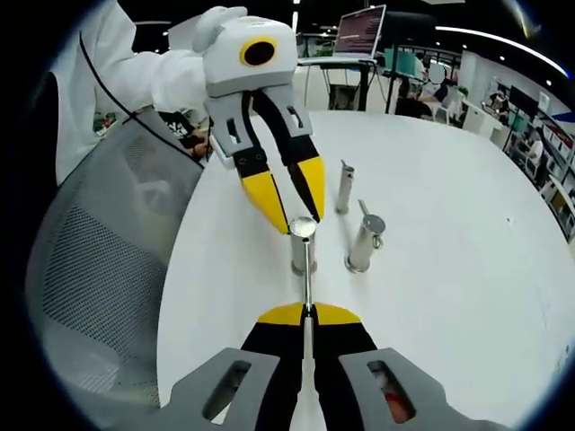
**Question:** How far from the camera would you say the upright metal pin located at <303, 247> is?
**Answer:** ~0.140 meters

**Question:** Given pixel <181, 205> and pixel <331, 317>, return the one farther from the camera.
**Answer:** pixel <181, 205>

**Question:** Which is closest to the camera between pixel <281, 257> and pixel <223, 137>?
**Answer:** pixel <223, 137>

**Question:** Would you say pixel <173, 238> is behind pixel <453, 305>, depth-wise, from the camera's view?
**Answer:** yes

